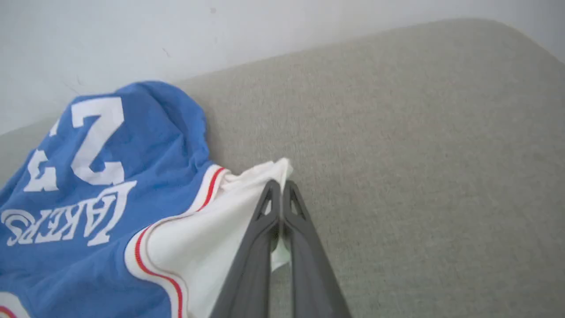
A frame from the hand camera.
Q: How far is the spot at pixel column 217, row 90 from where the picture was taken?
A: Looks like 303 millimetres.
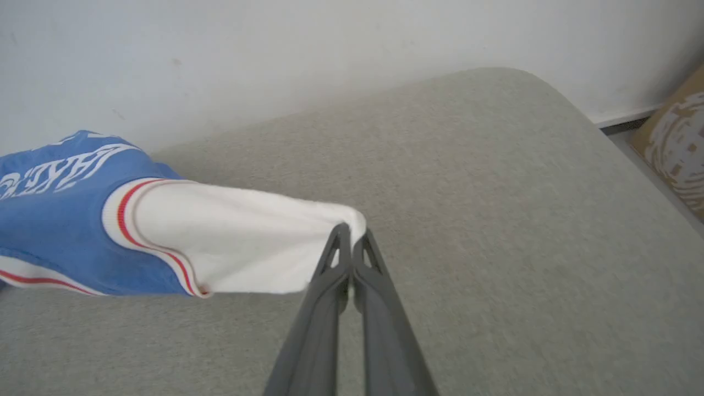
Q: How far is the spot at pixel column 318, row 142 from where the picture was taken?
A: Looks like 286 millimetres.
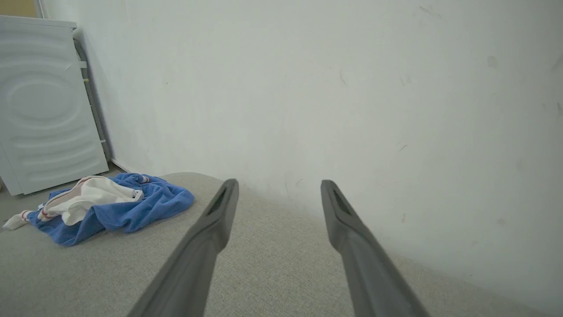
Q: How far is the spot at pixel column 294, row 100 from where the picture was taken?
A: Looks like 454 millimetres.
